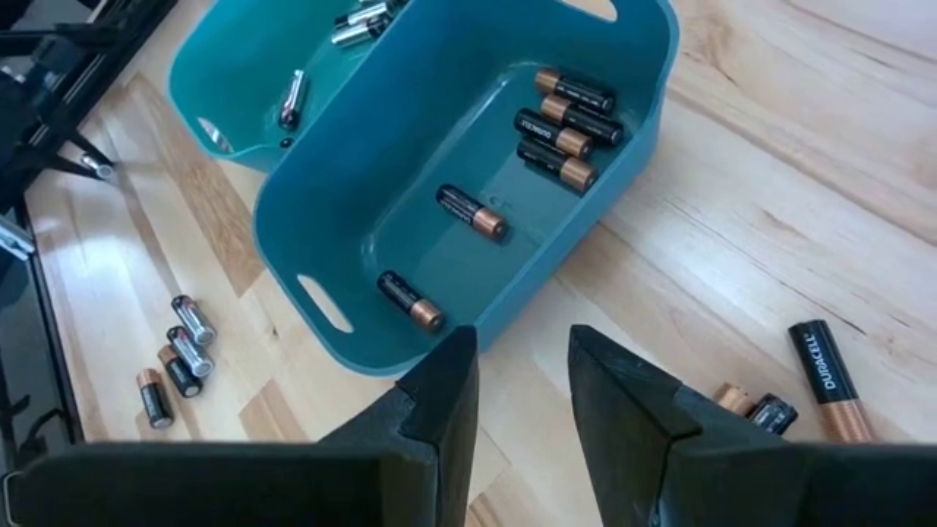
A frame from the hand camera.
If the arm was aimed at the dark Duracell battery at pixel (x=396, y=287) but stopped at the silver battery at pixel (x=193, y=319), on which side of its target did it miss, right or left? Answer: left
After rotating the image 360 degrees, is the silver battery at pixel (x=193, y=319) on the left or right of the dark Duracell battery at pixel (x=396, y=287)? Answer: left
